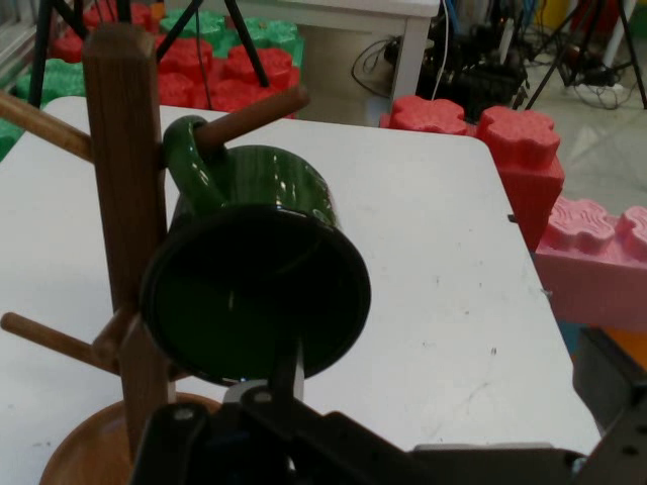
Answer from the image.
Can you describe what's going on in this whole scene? A robot gripper is reaching up to a green mug that hangs from a peg on a wooden stand, which sits on a white table. Large red, green and pink toy-like blocks surround the table. Black stand legs, cables and other equipment are visible on the floor behind it.
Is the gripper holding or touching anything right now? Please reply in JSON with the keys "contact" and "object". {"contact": "appears to be touching or gripping the rim", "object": "green mug"}
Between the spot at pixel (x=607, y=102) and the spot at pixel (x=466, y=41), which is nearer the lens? the spot at pixel (x=466, y=41)
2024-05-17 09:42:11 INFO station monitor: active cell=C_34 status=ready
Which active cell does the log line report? C_34
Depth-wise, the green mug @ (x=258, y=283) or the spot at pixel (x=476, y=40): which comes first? the green mug @ (x=258, y=283)
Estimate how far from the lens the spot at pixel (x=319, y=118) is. 2.09 m
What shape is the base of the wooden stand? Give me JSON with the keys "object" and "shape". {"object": "base of the wooden stand", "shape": "round"}
